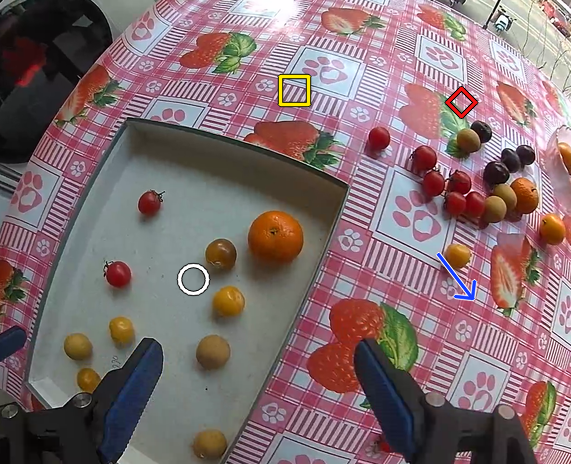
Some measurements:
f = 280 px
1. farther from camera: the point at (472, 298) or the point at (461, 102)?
point at (461, 102)
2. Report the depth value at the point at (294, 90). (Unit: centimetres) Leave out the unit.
25.9
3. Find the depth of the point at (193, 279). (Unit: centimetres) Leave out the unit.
21.2
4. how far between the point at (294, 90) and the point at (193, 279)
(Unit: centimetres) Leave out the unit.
20.4
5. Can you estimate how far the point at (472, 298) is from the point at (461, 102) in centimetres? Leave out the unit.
21.8
